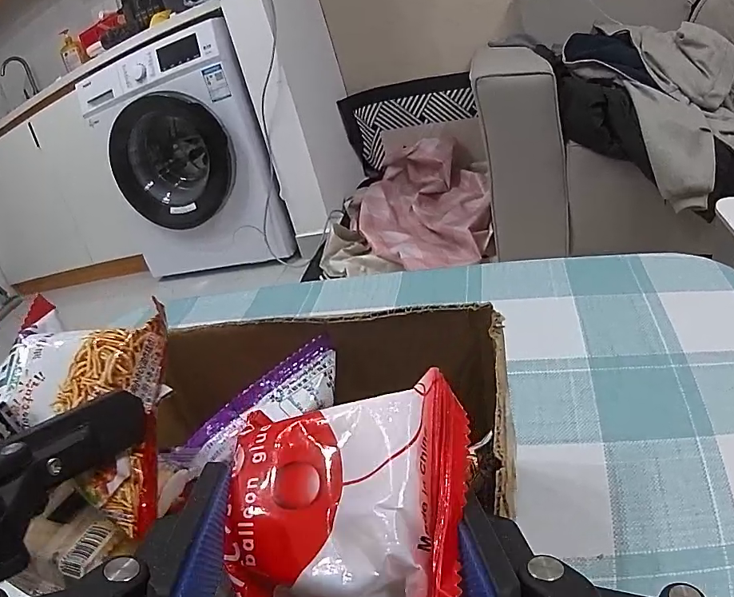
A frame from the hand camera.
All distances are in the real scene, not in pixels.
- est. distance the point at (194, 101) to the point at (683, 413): 146.9 centimetres.
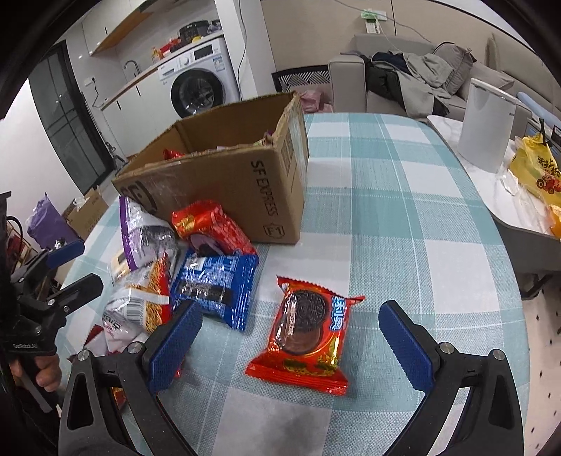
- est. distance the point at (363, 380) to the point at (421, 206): 18.8 centimetres.
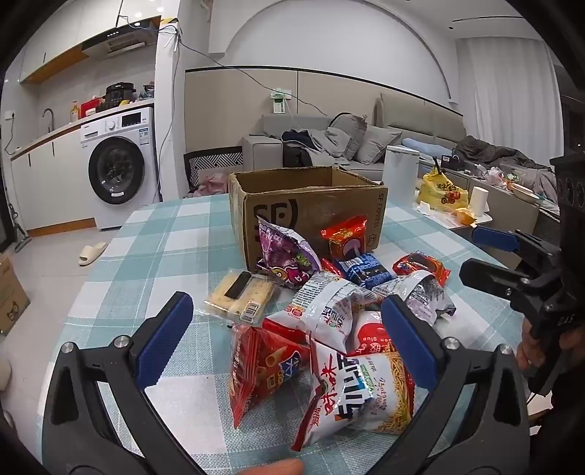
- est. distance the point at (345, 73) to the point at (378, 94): 43.7 centimetres.
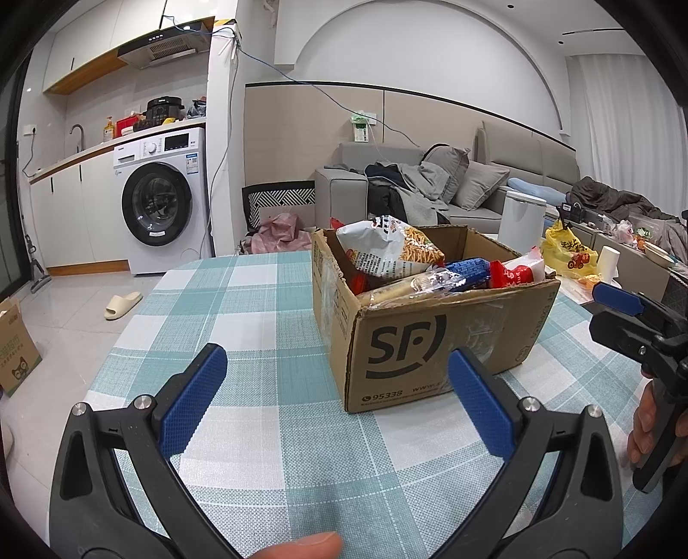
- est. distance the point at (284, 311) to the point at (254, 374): 11.2 centimetres.
